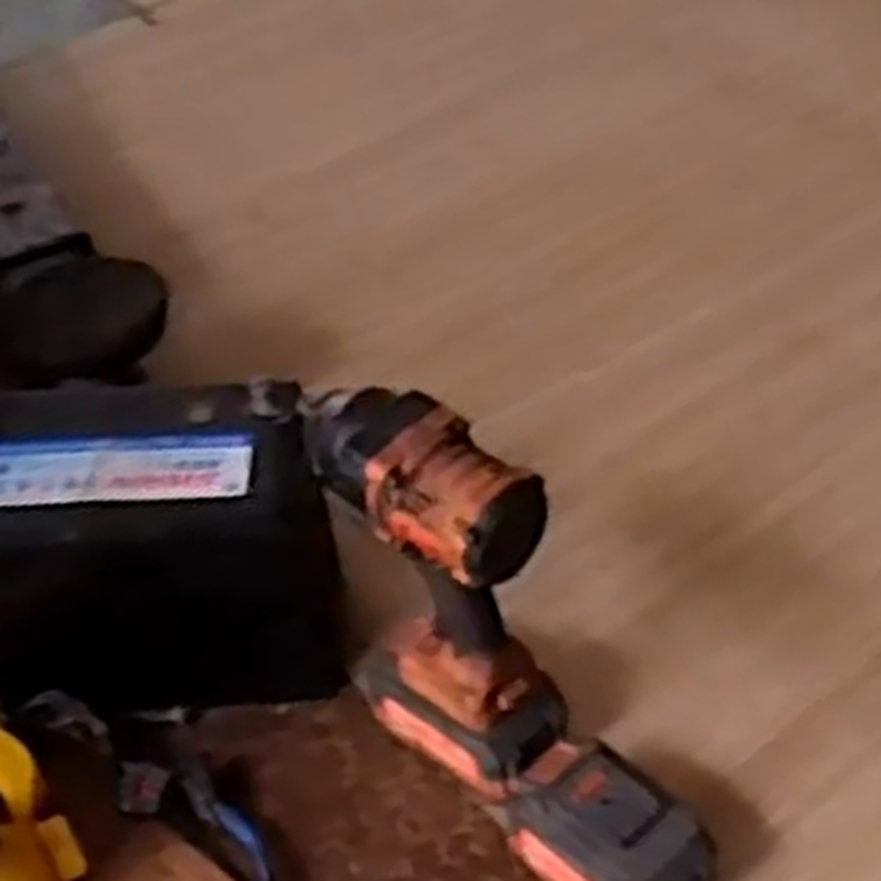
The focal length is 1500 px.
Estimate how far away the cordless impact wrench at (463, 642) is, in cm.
94.4
